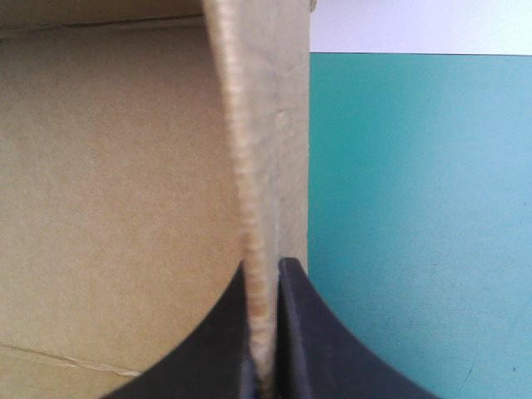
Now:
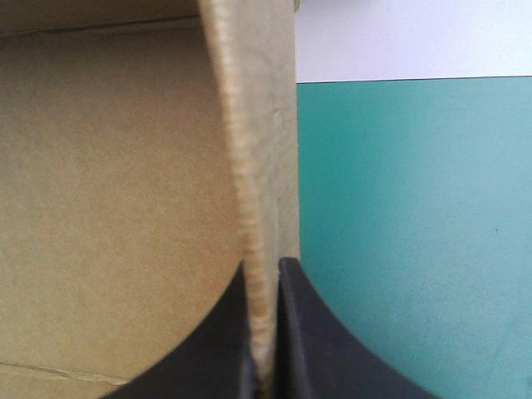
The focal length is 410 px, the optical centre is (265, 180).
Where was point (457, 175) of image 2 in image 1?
[492, 149]
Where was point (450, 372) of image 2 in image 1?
[472, 331]
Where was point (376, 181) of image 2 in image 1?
[409, 151]
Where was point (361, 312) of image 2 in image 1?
[387, 272]
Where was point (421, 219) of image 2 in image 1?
[453, 188]
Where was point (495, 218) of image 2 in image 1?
[527, 191]
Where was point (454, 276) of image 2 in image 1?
[481, 243]
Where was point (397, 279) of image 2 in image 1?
[425, 244]
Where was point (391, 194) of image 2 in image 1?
[424, 163]
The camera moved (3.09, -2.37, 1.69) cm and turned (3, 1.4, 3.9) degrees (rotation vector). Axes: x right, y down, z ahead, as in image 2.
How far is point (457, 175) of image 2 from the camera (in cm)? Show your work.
In image 1: (492, 149)
Lens distortion: small
With the camera's turn undone = (492, 149) rotated by (-3, -1.4, -3.9) degrees = (476, 156)
Disparity in x = 476 - 457 = 19 px
Pixels from centre = 476 - 265 = 211 px
Depth = (focal length · move right - pixels from centre · move ahead) / disparity = (410 · 3.09 - 211 · 1.69) / 19 = (1266.9 - 356.59) / 19 = 910.31 / 19 = 47.9 cm
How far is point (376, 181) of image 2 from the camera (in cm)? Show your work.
In image 1: (409, 151)
Lens distortion: small
With the camera's turn undone = (409, 151) rotated by (-3, -1.4, -3.9) degrees = (396, 163)
Disparity in x = 396 - 376 = 20 px
Pixels from centre = 396 - 265 = 131 px
Depth = (focal length · move right - pixels from centre · move ahead) / disparity = (410 · 3.09 - 131 · 1.69) / 20 = (1266.9 - 221.39) / 20 = 1045.51 / 20 = 52.3 cm
